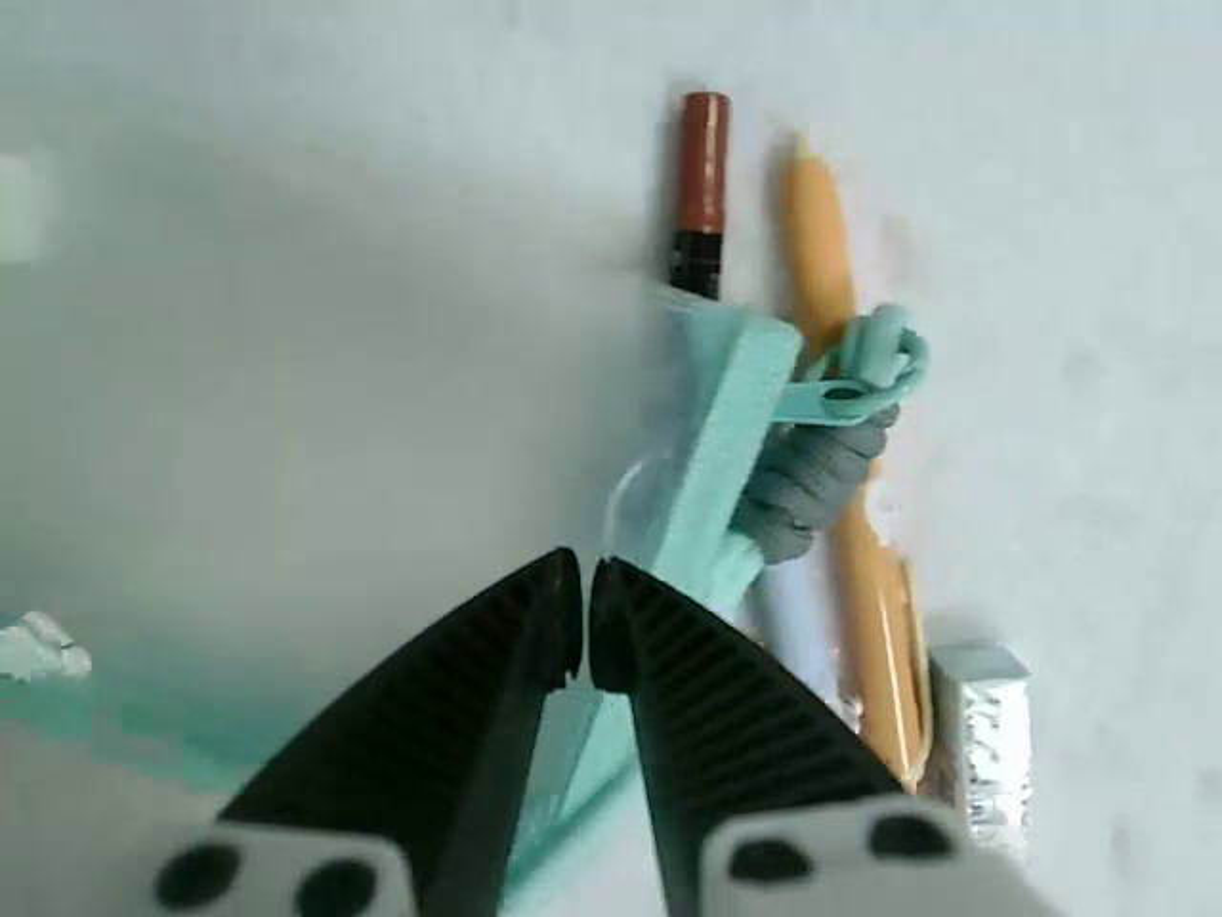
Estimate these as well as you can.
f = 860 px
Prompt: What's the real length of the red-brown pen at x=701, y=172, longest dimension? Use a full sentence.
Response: Measured along its longest side, the red-brown pen at x=701, y=172 is about 1.5 inches.

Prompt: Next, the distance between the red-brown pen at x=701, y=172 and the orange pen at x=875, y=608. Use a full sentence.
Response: The distance of the red-brown pen at x=701, y=172 from the orange pen at x=875, y=608 is about 3.7 inches.

